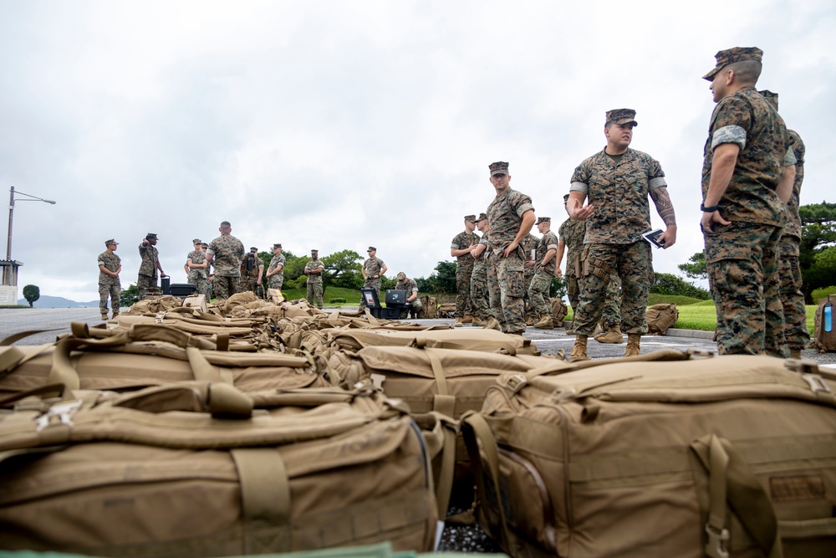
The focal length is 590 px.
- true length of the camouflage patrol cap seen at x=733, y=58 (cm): 29
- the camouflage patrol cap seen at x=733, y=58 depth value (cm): 268
